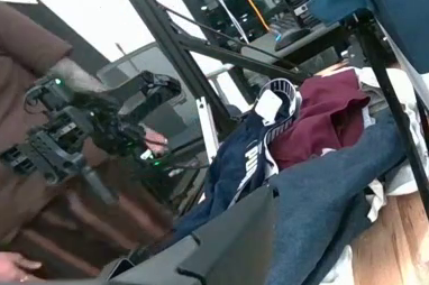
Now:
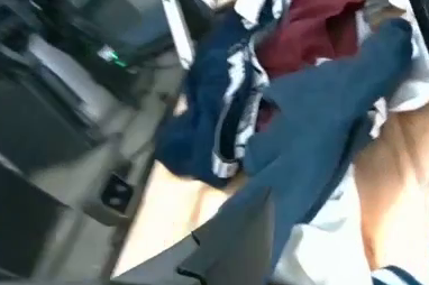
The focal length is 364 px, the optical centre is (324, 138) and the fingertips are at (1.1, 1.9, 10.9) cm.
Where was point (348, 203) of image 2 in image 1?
out of view
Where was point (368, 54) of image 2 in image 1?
[365, 140]
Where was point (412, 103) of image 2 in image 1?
[410, 187]
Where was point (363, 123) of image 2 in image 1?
[359, 205]
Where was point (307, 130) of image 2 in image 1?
[300, 210]
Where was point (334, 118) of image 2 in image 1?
[327, 197]
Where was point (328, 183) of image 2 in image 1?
[319, 261]
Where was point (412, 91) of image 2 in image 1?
[409, 175]
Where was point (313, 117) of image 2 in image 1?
[308, 198]
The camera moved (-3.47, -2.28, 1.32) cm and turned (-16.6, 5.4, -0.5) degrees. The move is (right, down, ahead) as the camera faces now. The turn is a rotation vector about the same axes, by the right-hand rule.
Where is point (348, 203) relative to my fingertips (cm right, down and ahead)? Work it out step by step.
In image 1: out of view, so can't triangulate
Estimated depth ≈ 31.4 cm
Right of the camera = (x - centre x) * depth / focal length = (348 - 324) * 31.4 / 364 = 2.1 cm
Down from the camera = (y - centre y) * depth / focal length = (203 - 138) * 31.4 / 364 = 5.6 cm
From the fingertips = (right, down, depth) - fingertips = (2.1, 5.6, 31.4) - (1.1, 1.9, 10.9) = (1.0, 3.7, 20.5) cm
Is that point where the fingertips would close? no
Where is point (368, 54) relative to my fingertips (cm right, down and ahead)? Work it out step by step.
In image 1: (365, 140)
Lens distortion: small
With the camera's turn undone = (365, 140) rotated by (16.6, -5.4, 0.5) degrees = (332, 32)
Disparity in x = 332 - 368 = -36 px
Pixels from centre = 332 - 324 = 8 px
Depth = (focal length * move right - pixels from centre * move ahead) / disparity = (364 * (-3.47) - 8 * 1.32) / (-36) = (-1263.08 - 10.56) / (-36) = -1273.64 / (-36) = 35.4 cm
Right of the camera = (x - centre x) * depth / focal length = (368 - 324) * 35.4 / 364 = 4.3 cm
Down from the camera = (y - centre y) * depth / focal length = (54 - 138) * 35.4 / 364 = -8.2 cm
From the fingertips = (right, down, depth) - fingertips = (4.3, -8.2, 35.4) - (1.1, 1.9, 10.9) = (3.2, -10.1, 24.5) cm
Is that point where the fingertips would close? no
